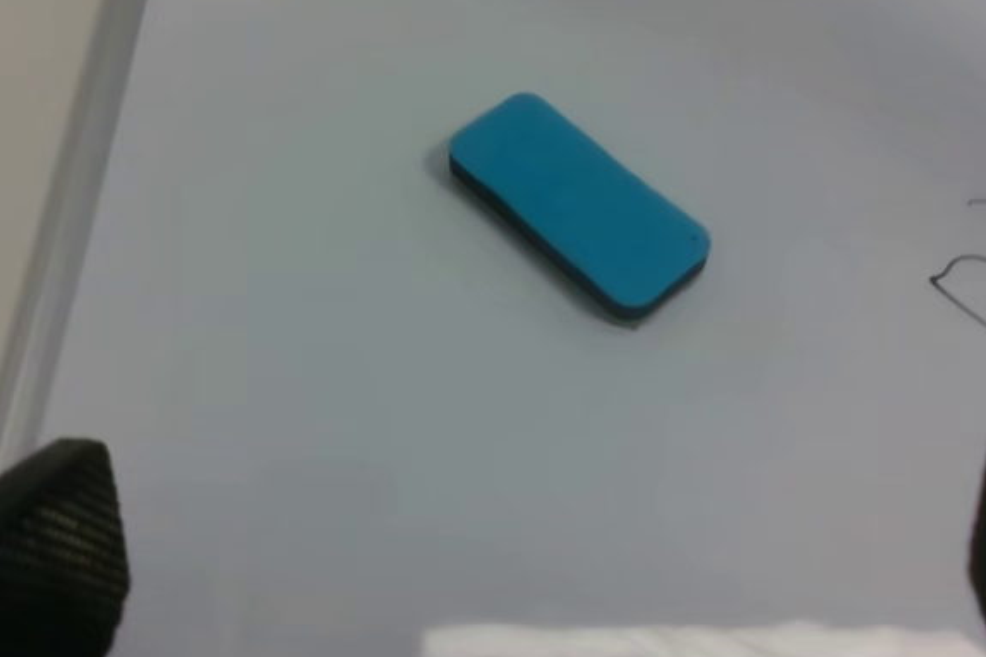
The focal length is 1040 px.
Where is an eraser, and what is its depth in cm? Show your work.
Location: (577, 204)
Opposite edges: (479, 119), (679, 291)
Apparent size = sqrt((679 - 479)^2 + (291 - 119)^2) = 264 px
True size: about 10.5 cm
Depth = focal length * true size / apparent size = 1040 * 10.5 / 264 = 41.4 cm
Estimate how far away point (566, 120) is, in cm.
40.9
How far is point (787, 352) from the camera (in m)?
0.37
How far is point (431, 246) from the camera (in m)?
0.39
